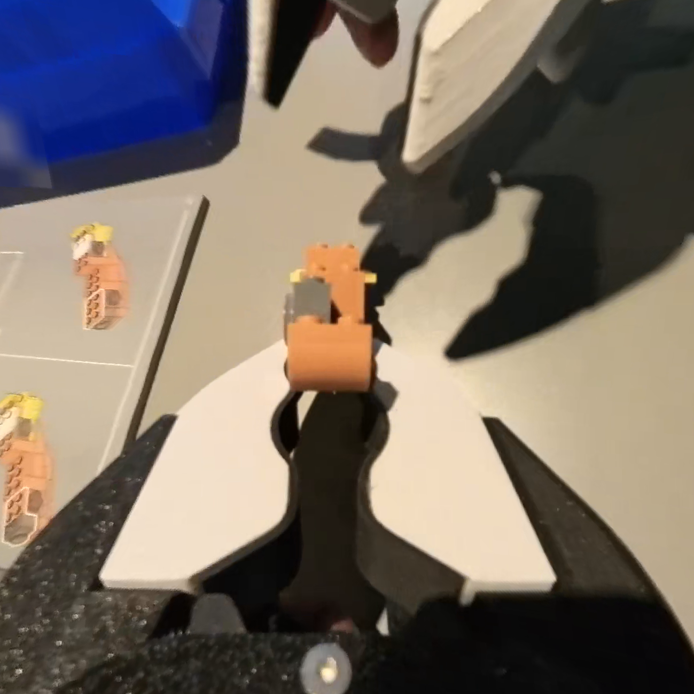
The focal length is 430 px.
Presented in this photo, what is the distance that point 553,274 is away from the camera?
165 millimetres

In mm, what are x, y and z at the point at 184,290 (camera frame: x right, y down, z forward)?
(-77, -25, 202)

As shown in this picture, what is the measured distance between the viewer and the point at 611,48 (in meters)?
0.204

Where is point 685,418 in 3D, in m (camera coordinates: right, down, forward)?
(0.104, 0.023, 0.136)

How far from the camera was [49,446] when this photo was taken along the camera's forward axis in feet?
0.578

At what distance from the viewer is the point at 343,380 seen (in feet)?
0.287

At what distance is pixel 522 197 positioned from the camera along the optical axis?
0.599ft

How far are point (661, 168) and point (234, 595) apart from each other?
205 mm

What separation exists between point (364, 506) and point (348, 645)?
0.082 feet

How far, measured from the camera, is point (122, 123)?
0.241m

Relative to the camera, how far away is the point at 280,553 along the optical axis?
0.068 meters

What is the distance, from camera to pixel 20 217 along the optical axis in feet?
0.807

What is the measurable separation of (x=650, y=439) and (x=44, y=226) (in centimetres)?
29.7

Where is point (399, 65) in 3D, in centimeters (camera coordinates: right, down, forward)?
(2.5, -14.0, 23.1)

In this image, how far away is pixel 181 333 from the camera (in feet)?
0.629
